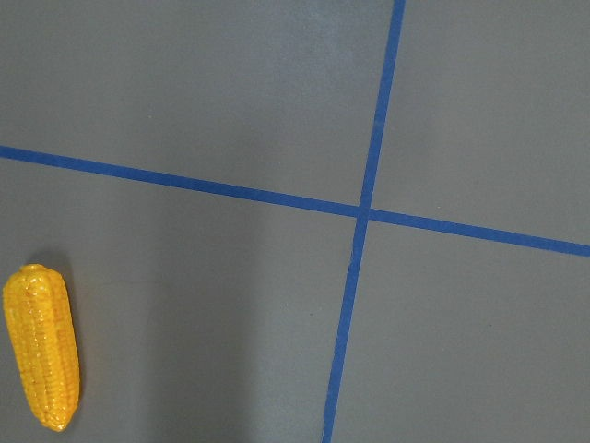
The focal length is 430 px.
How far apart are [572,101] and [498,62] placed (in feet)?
0.257

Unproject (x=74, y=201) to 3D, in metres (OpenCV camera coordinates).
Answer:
(-0.195, -0.016, 0.376)

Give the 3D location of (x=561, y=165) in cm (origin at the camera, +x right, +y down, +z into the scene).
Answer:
(24.4, -5.0, 38.8)

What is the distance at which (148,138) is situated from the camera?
0.378m

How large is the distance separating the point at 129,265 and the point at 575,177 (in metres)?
0.411

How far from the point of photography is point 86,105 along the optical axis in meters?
0.377

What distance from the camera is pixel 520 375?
1.265 ft

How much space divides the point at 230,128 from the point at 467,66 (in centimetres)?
22.2

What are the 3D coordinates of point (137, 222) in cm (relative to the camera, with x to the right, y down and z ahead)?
(-13.9, 0.3, 37.7)

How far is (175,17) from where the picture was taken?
37.9cm

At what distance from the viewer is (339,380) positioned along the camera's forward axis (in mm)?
381

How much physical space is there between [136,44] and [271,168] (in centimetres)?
16.2

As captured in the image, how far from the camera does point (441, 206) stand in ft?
1.261

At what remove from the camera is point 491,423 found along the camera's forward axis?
1.262 ft

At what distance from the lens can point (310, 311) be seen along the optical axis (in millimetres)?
381

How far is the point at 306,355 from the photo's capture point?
38.0cm

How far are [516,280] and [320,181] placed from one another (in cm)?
20.0

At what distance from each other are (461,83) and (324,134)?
13.3 cm
